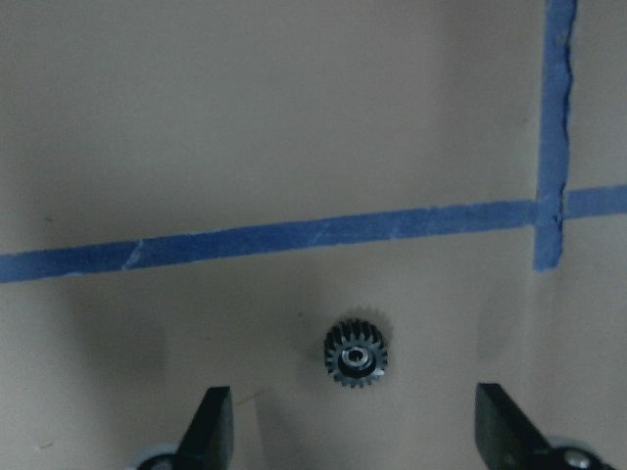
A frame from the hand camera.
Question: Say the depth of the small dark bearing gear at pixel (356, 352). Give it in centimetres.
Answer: 16.2

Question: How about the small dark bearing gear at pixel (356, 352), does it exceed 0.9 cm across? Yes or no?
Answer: yes

